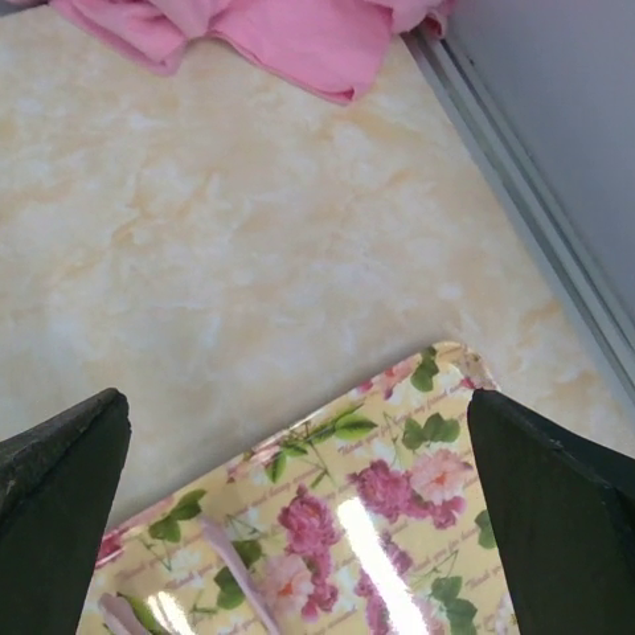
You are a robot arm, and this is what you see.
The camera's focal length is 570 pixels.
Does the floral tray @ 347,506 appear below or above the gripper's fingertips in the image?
Below.
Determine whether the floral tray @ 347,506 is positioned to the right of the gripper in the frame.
Yep.
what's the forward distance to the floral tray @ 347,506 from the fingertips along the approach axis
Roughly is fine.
0.05 metres.
